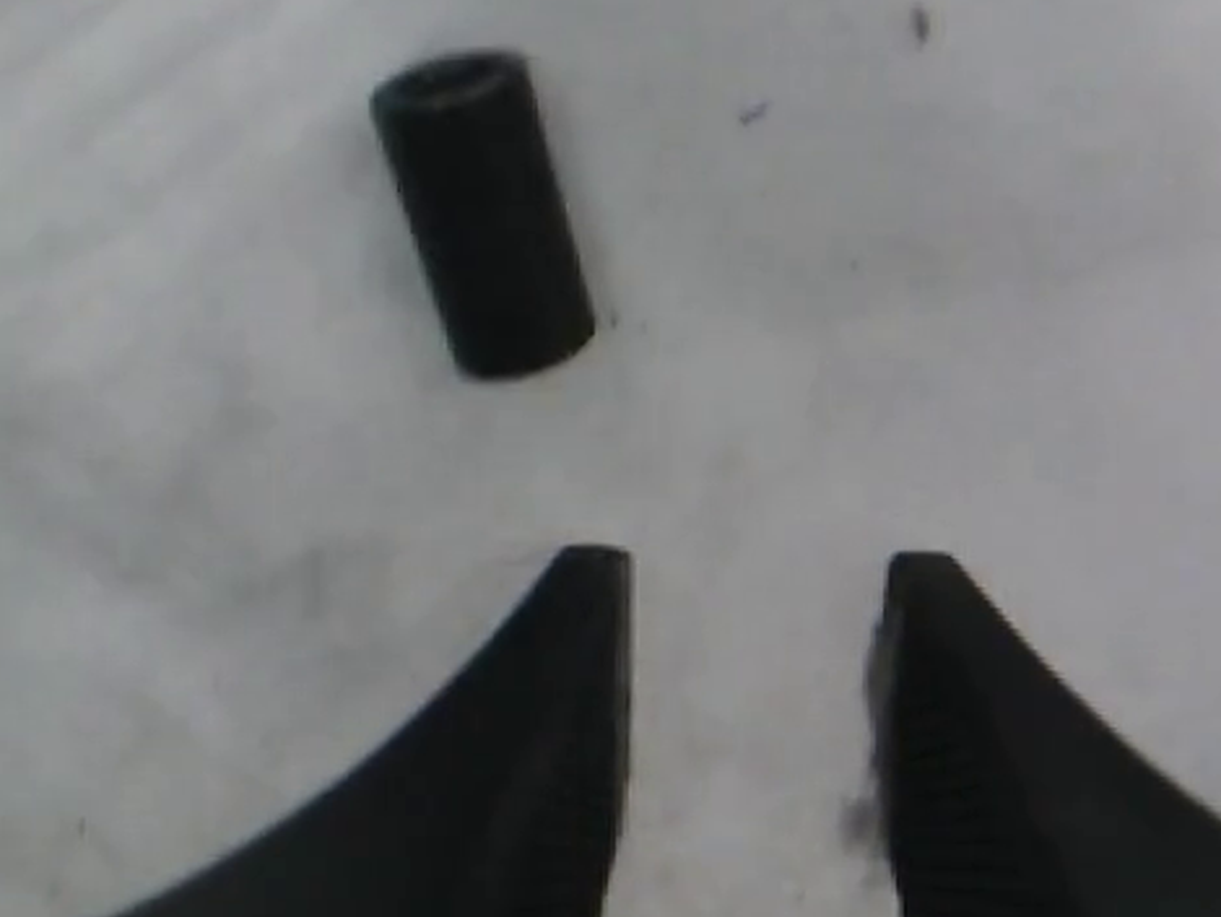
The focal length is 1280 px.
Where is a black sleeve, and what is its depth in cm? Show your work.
Location: (487, 209)
Edges: (441, 58), (526, 374)
Apparent size = √((526 − 441)² + (374 − 58)²) = 327 px
Real size ≈ 3.9 cm
Distance = focal length × real size / apparent size = 1280 × 3.9 / 327 = 15.3 cm
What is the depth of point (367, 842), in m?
0.070
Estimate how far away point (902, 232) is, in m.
0.182
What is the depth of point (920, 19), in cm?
17.1
